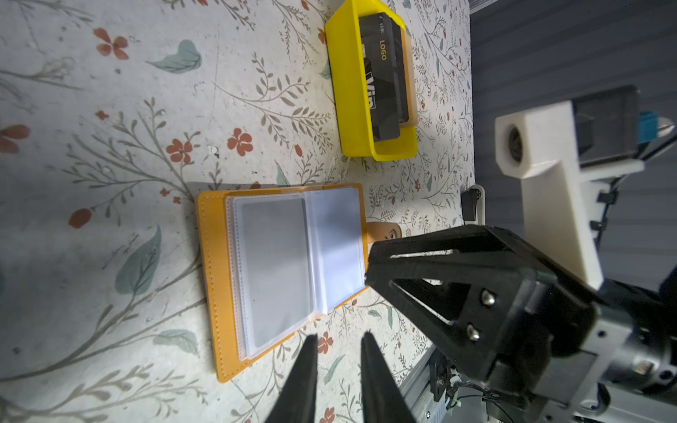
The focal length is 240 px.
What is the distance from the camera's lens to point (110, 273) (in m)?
0.109

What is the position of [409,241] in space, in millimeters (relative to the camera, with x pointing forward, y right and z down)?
(164, 49, 19)

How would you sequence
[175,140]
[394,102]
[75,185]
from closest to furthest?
1. [75,185]
2. [175,140]
3. [394,102]

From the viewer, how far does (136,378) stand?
11.5 cm

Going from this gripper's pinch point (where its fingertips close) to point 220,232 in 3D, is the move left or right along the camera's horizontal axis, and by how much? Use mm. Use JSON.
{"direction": "left", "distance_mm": 67}

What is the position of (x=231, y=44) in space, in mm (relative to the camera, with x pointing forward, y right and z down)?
(152, -69, -100)

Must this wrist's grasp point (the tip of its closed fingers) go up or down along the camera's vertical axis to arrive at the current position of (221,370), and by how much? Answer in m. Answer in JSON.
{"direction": "down", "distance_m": 0.034}

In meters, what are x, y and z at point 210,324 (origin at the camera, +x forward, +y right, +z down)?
(0.140, -0.076, 0.062)

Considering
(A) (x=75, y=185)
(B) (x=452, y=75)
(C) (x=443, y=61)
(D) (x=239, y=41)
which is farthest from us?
(B) (x=452, y=75)

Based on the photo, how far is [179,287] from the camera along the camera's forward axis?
5.07 inches

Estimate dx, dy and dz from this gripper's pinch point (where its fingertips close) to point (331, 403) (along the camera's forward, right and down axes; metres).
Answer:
(0.122, -0.006, 0.113)

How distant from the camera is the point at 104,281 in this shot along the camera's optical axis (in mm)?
107

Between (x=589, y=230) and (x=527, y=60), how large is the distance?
2.293 ft

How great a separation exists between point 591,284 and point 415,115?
19.4 centimetres

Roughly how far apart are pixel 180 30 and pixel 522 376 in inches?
9.79

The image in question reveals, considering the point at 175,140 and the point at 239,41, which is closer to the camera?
the point at 175,140

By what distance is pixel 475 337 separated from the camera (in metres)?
0.127

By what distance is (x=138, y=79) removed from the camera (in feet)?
0.384

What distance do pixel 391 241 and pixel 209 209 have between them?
11.6 cm

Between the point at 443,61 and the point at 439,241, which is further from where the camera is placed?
the point at 443,61

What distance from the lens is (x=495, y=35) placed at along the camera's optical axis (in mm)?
634

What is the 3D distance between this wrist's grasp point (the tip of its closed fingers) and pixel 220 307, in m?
0.078

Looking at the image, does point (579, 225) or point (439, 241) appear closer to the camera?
point (579, 225)

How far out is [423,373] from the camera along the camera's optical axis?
0.368 meters

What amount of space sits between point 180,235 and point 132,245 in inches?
0.79

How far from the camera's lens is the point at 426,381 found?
14.93 inches

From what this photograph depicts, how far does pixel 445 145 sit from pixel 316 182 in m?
0.359
